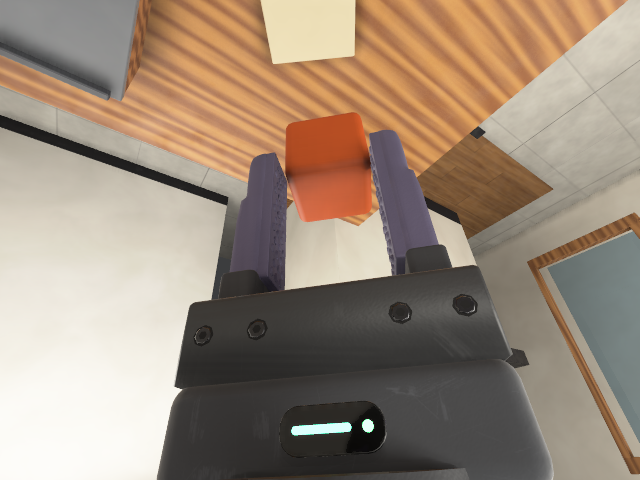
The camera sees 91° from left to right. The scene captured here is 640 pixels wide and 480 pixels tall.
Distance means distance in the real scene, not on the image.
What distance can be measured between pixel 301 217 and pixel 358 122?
0.165 feet

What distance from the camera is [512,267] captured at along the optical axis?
274.7 cm

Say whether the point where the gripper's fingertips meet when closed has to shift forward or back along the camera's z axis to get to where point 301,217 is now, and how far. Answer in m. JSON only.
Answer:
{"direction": "forward", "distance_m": 0.026}

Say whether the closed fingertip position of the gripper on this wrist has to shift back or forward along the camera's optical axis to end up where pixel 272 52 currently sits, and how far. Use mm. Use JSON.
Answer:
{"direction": "forward", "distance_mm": 245}

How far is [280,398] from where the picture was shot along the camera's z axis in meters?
0.060

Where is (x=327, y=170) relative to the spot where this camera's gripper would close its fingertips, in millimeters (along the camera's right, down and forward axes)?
(1, 4, 2)

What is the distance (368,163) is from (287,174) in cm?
3.3

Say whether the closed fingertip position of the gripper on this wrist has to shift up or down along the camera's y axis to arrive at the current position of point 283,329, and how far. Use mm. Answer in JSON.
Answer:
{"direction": "down", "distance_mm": 52}

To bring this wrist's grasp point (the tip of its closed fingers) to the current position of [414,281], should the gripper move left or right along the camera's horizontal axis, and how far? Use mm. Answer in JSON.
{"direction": "right", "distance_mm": 19}

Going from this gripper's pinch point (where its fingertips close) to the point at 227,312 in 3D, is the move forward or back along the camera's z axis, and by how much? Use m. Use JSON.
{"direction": "back", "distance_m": 0.052}

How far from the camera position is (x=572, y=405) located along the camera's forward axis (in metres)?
2.141

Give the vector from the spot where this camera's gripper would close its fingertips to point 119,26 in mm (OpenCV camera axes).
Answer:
(-184, -161, 159)

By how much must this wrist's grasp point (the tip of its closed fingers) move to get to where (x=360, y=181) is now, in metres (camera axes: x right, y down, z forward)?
(0.015, 0.008, 0.007)

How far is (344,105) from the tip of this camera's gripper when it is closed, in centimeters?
35.1

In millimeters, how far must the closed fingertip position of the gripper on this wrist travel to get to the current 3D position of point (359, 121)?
29

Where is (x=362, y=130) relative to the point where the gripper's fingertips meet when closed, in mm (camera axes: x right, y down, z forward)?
(17, -15, 11)

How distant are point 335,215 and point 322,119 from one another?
0.146 ft

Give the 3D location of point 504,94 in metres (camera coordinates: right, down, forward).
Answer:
(0.256, -0.202, 0.436)

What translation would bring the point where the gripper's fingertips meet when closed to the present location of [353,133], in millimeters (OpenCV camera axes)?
(12, -13, 8)

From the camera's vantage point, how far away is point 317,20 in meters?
0.346
